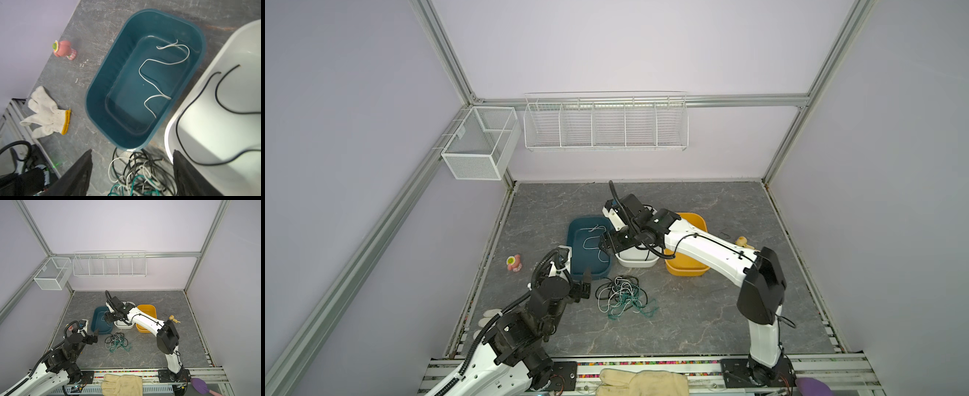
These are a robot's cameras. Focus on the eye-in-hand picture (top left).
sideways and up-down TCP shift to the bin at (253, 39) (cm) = 19.7 right and 8.3 up
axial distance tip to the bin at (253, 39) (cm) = 13.1
